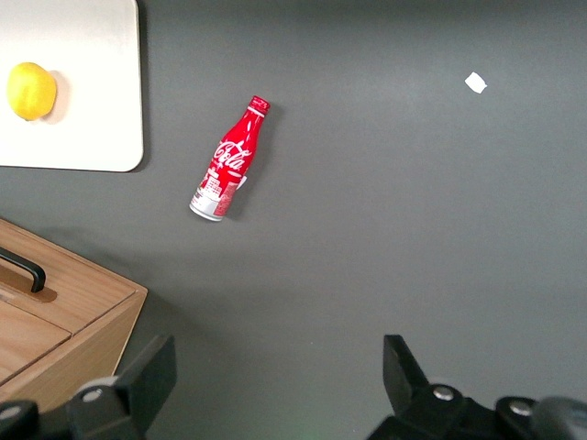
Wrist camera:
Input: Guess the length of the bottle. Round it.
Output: 7 inches
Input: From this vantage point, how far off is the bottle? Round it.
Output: 19 inches
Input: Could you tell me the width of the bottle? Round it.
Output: 2 inches
